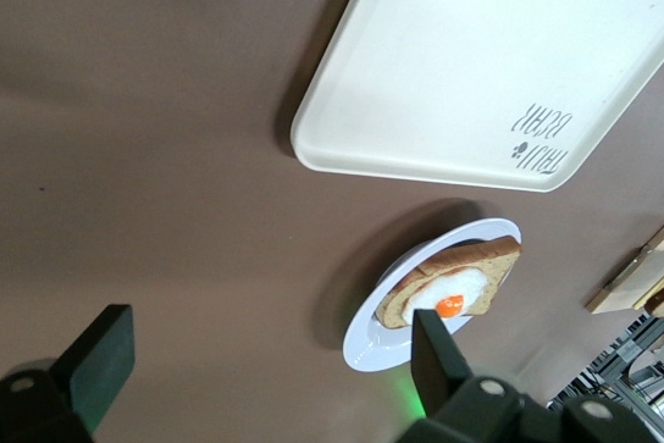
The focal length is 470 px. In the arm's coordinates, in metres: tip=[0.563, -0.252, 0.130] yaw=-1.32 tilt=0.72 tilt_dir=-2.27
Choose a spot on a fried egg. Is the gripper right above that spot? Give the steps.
Fried egg: at (452, 293)
Where the gripper would land: (169, 136)
Offset right in the image ≈ 0.224 m
Offset up in the image ≈ -0.241 m
Image right, in the arm's axes = (cos(yaw), sin(yaw)) = (cos(-1.32), sin(-1.32)) = (0.248, -0.969)
Image up, in the arm's axes = (-sin(yaw), cos(yaw)) = (0.969, 0.248)
Move = offset right × image right + offset up × image up = 0.224 × (0.248, -0.969) + (-0.241) × (0.969, 0.248) = (-0.178, -0.277) m
Target = tip + move = (0.563, -0.252) + (-0.178, -0.277) = (0.385, -0.529) m
Length of the move = √((-0.178)² + (-0.277)²) = 0.329 m
Lined up (within 0.02 m)? 0.329 ≥ 0.02, so no
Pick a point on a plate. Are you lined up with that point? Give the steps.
Plate: at (374, 348)
Where the gripper would land: (169, 136)
Offset right in the image ≈ 0.153 m
Offset up in the image ≈ -0.313 m
Image right, in the arm's axes = (cos(yaw), sin(yaw)) = (cos(-1.32), sin(-1.32)) = (0.248, -0.969)
Image up, in the arm's axes = (-sin(yaw), cos(yaw)) = (0.969, 0.248)
Move = offset right × image right + offset up × image up = 0.153 × (0.248, -0.969) + (-0.313) × (0.969, 0.248) = (-0.265, -0.226) m
Target = tip + move = (0.563, -0.252) + (-0.265, -0.226) = (0.298, -0.478) m
Length of the move = √((-0.265)² + (-0.226)²) = 0.348 m
Lined up (within 0.02 m)? 0.348 ≥ 0.02, so no
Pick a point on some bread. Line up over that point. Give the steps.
Bread: at (492, 259)
Where the gripper would land: (169, 136)
Offset right in the image ≈ 0.267 m
Offset up in the image ≈ -0.213 m
Image right, in the arm's axes = (cos(yaw), sin(yaw)) = (cos(-1.32), sin(-1.32)) = (0.248, -0.969)
Image up, in the arm's axes = (-sin(yaw), cos(yaw)) = (0.969, 0.248)
Move = offset right × image right + offset up × image up = 0.267 × (0.248, -0.969) + (-0.213) × (0.969, 0.248) = (-0.140, -0.312) m
Target = tip + move = (0.563, -0.252) + (-0.140, -0.312) = (0.423, -0.564) m
Length of the move = √((-0.140)² + (-0.312)²) = 0.342 m
Already lined up (within 0.02 m)? 0.342 ≥ 0.02, so no
